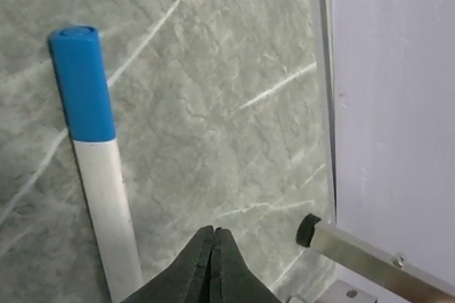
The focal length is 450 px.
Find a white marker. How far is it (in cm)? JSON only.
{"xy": [74, 46], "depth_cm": 11.4}
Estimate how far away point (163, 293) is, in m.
0.089
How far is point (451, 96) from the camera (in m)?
0.264
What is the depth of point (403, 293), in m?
0.272
